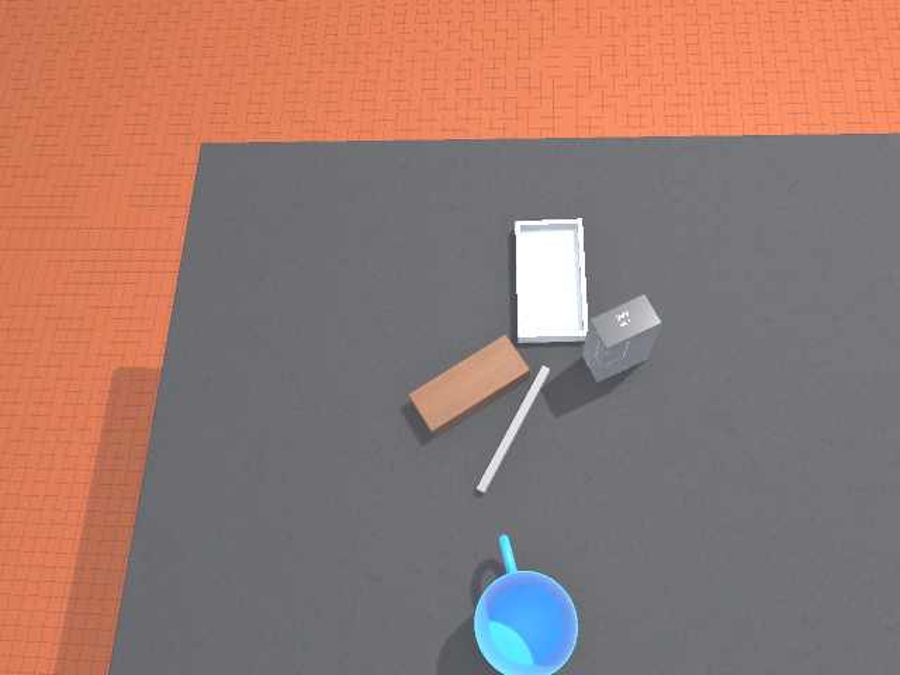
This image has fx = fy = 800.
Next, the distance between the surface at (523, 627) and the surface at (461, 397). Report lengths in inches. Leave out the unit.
10.2
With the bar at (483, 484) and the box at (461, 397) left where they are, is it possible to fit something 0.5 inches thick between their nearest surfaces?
no
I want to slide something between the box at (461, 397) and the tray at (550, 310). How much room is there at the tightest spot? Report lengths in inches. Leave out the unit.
0.5
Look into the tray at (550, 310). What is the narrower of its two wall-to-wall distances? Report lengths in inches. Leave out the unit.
2.8
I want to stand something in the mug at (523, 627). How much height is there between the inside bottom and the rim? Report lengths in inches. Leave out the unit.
3.8
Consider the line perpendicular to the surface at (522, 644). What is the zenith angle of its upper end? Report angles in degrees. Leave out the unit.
0
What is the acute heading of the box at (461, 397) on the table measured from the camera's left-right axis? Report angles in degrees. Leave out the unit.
32
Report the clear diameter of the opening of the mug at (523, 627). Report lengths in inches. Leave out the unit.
3.8
